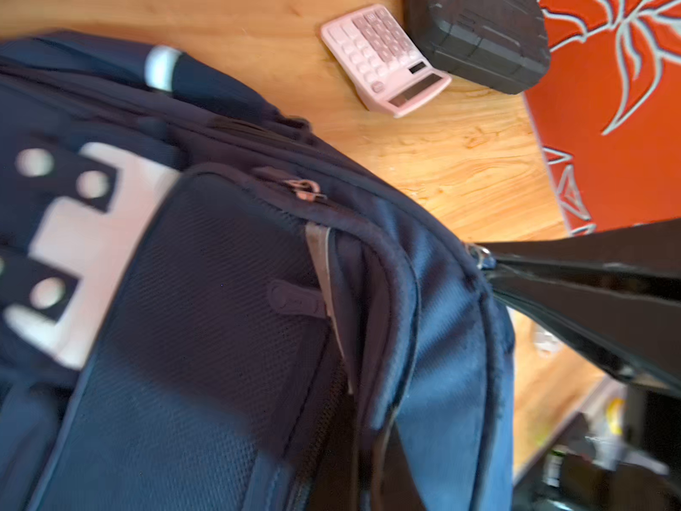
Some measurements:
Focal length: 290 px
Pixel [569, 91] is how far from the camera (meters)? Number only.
0.494
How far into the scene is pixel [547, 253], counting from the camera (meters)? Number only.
0.101
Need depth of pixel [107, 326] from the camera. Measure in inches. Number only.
6.1
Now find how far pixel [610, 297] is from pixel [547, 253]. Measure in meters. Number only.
0.023
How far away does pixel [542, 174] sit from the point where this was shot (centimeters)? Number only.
48.5
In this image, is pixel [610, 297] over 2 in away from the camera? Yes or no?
Yes.
